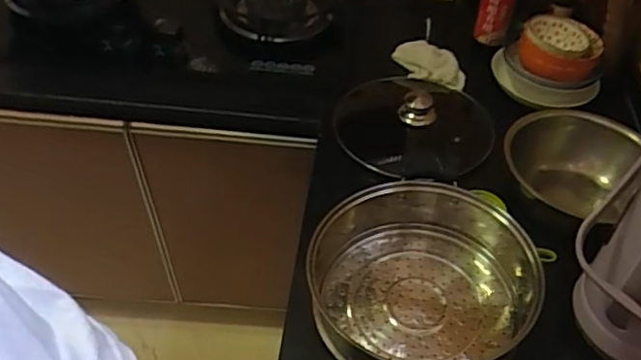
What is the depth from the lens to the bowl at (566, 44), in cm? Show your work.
Edges: (516, 48), (604, 48)
Real size across the view ≈ 15.7 cm
Size in pixels = 604 − 516 = 88 px
Focal length ≈ 580 px
Distance = focal length × real size / size in pixels = 580 × 15.7 / 88 = 103.5 cm
